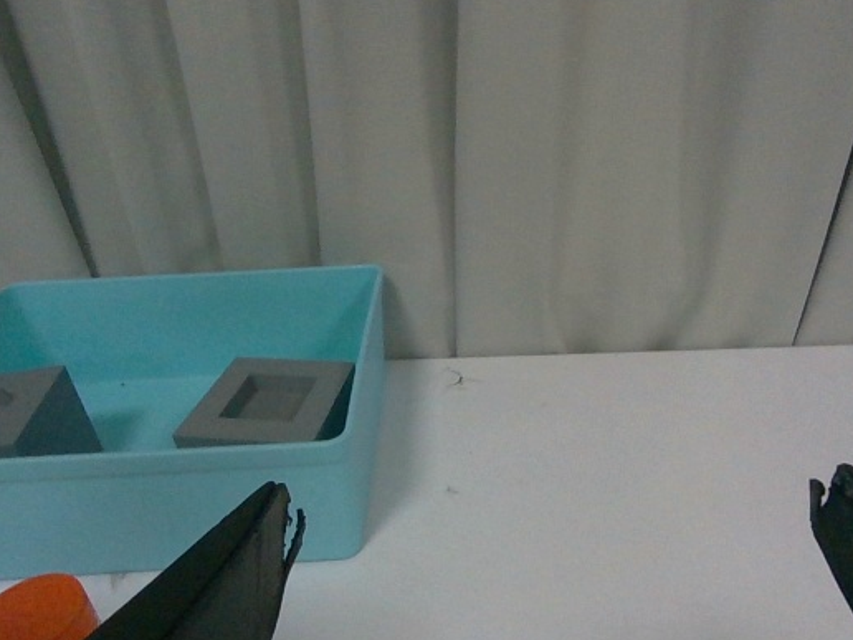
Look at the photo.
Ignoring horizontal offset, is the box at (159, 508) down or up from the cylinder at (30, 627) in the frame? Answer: up
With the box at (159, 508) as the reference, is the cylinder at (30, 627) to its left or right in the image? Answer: left
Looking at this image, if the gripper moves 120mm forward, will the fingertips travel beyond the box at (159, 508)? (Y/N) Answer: N
